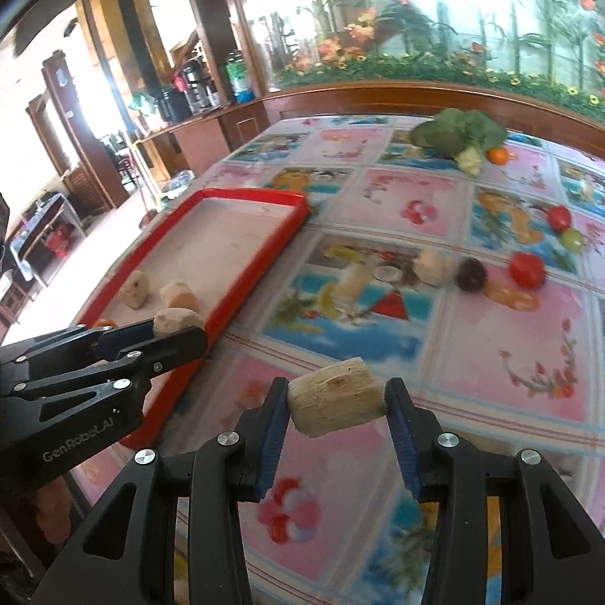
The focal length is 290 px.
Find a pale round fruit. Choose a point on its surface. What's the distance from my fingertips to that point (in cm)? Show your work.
Where the fingertips would meet: at (336, 389), depth ≈ 12.9 cm
Pale round fruit: at (433, 266), depth ≈ 21.1 cm
Ahead = object depth - fingertip depth = 21.1 - 12.9 = 8.2 cm
Right of the fingertips ≈ 7.5 cm
Down from the fingertips ≈ -7.1 cm
Distance = √(ahead² + right² + down²) = √(8.2² + 7.5² + (-7.1)²) = 13.2 cm
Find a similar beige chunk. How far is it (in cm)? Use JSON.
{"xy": [337, 401], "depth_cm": 10.0}
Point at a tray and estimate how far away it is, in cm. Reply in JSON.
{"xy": [247, 271], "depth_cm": 23.1}
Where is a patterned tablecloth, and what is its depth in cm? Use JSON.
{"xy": [500, 354], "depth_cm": 18.1}
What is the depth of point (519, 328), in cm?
18.8
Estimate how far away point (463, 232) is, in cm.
25.7
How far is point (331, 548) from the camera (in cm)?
12.5
